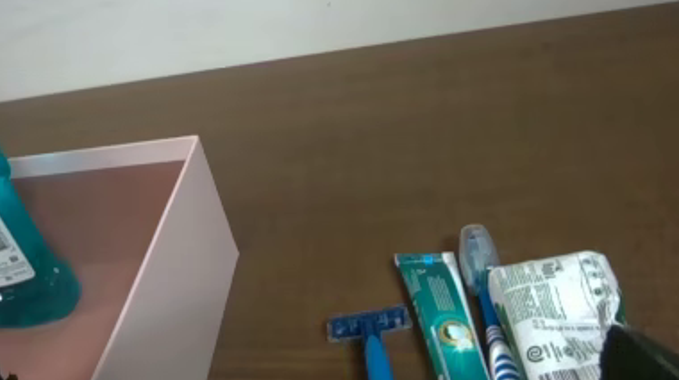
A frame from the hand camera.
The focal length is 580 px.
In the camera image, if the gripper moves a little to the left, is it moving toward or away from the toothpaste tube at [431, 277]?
Away from.

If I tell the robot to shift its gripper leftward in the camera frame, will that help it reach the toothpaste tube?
No.

